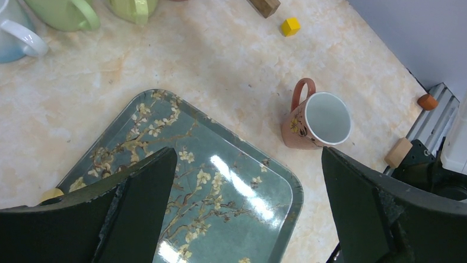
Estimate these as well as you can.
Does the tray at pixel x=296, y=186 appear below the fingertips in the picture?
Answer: yes
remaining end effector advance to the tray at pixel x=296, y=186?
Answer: 4.3 inches
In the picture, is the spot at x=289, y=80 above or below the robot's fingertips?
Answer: above
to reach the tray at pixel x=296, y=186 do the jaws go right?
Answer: yes
